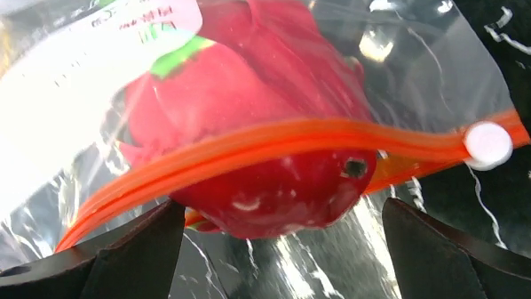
Would you say the white slider at (488,141) is left or right of the gripper? Answer in JSON.
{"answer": "right"}
